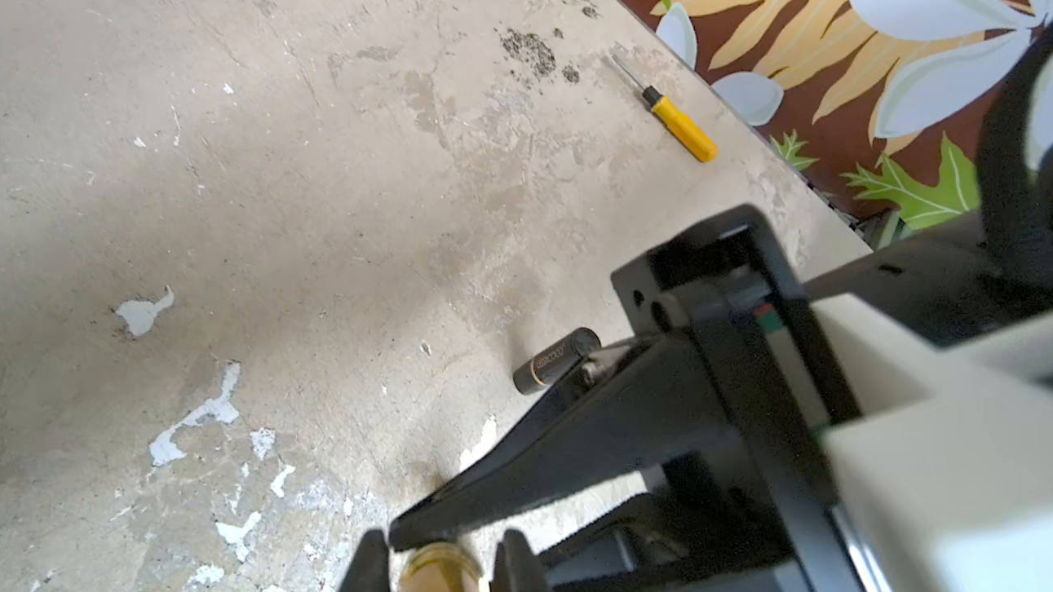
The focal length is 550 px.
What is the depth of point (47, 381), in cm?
28.8
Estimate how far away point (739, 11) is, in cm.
59.6
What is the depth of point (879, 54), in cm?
53.1
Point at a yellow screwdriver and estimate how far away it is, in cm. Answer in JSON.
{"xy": [657, 103], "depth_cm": 52.8}
